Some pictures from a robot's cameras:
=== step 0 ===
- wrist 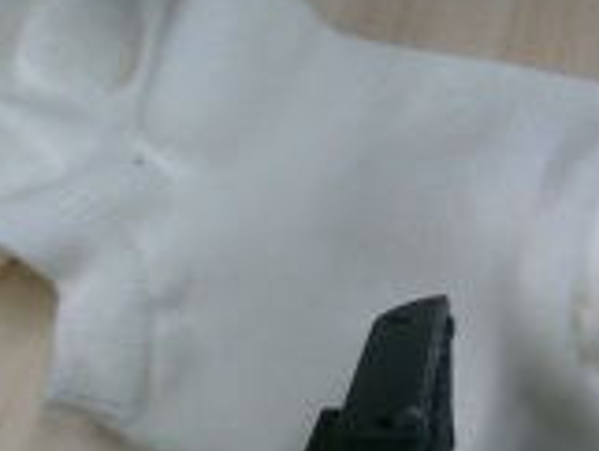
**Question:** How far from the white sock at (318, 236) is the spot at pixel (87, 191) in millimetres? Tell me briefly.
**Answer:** Around 39 mm.

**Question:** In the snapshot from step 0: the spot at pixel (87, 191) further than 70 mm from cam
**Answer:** Yes

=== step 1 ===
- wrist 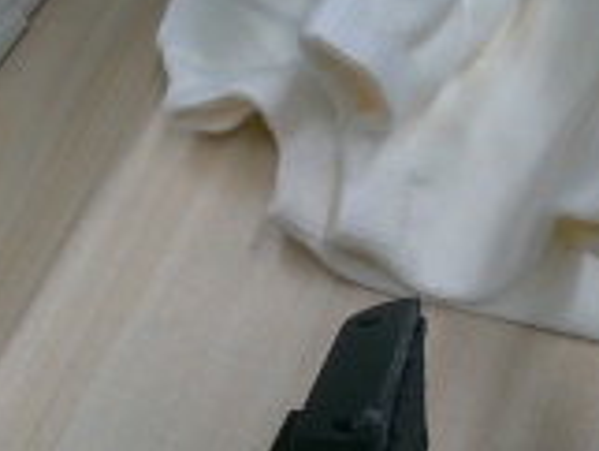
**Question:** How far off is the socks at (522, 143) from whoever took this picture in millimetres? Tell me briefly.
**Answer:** About 178 mm.

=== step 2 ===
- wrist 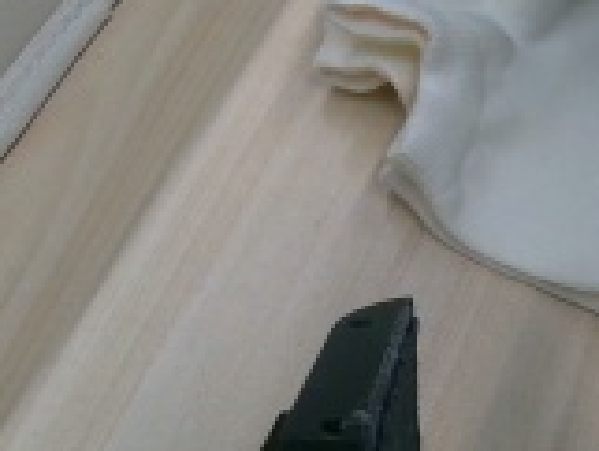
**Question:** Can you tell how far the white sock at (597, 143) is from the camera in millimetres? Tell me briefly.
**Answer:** Somewhere near 185 mm.

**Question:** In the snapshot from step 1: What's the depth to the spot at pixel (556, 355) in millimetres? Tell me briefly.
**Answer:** The camera is 153 mm from the spot at pixel (556, 355).

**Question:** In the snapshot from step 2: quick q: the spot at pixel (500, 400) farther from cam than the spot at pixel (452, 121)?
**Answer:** No

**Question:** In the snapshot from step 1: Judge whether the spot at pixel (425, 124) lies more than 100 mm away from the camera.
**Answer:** Yes

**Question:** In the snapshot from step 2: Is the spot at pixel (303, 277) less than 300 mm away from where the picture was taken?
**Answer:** Yes

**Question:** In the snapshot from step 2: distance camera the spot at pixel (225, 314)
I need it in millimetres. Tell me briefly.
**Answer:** The camera is 177 mm from the spot at pixel (225, 314).

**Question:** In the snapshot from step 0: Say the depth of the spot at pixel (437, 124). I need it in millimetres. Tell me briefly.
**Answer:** About 154 mm.

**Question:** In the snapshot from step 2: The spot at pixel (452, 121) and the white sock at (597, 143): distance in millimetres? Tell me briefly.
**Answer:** Around 35 mm.

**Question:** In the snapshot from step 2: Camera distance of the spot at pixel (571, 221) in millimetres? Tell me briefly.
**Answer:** Close to 174 mm.

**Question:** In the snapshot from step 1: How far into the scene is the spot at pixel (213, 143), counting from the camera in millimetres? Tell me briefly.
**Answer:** Roughly 190 mm from the viewpoint.

